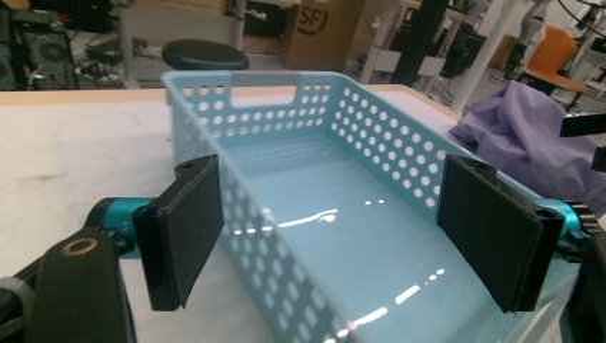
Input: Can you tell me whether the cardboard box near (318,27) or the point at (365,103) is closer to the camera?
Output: The point at (365,103)
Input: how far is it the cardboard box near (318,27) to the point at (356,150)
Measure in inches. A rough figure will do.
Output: Approximately 93 inches
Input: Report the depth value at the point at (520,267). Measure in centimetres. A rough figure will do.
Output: Approximately 7 centimetres
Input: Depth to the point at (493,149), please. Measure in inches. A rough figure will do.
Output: Approximately 16 inches
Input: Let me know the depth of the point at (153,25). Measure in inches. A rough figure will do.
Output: Approximately 62 inches
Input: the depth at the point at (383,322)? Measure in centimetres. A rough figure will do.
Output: Approximately 21 centimetres
